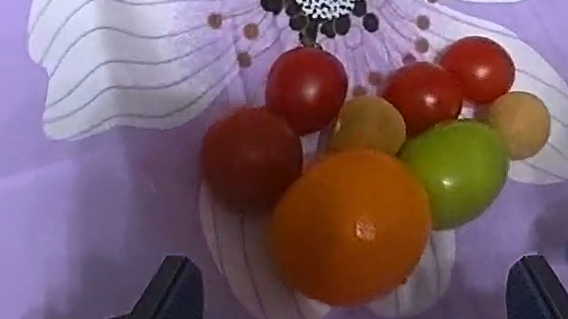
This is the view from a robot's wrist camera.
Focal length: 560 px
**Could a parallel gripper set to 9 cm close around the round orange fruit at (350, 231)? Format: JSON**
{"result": true}

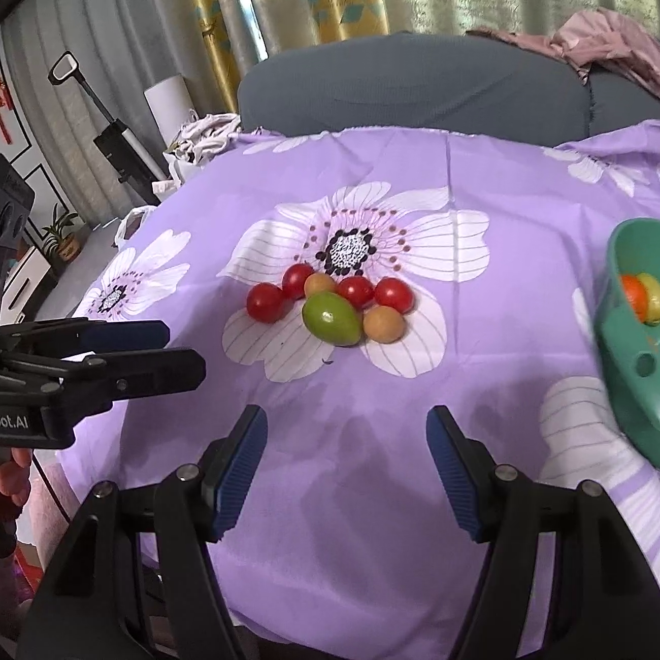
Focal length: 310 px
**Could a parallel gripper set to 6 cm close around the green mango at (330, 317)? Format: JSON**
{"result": true}

